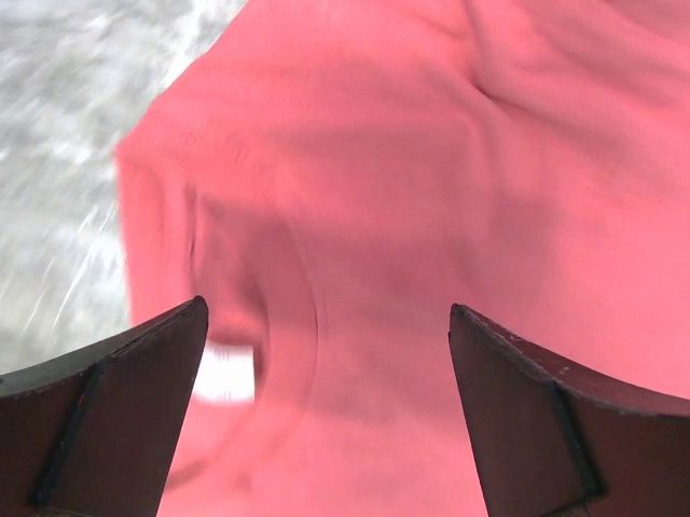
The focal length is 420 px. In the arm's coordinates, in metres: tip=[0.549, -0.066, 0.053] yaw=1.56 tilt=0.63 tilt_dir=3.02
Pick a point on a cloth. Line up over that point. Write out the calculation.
Cloth: pixel (362, 166)
Going straight down, the gripper lands at: (324, 282)
Error right in the picture: about 0.015 m
Error up in the picture: about 0.048 m
Picture right, in the arm's axes = (cos(yaw), sin(yaw)) = (cos(1.56), sin(1.56)) = (0.011, 1.000)
Picture up, in the arm's axes = (-sin(yaw), cos(yaw)) = (-1.000, 0.011)
Move = error right * picture right + error up * picture up = 0.015 * (0.011, 1.000) + 0.048 * (-1.000, 0.011) = (-0.048, 0.016) m
Target = tip + move = (0.549, -0.066) + (-0.048, 0.016) = (0.501, -0.050) m
Length of the move = sqrt((-0.048)^2 + 0.016^2) = 0.051 m
Lined up already (within 0.02 m)? 0.051 >= 0.02, so no
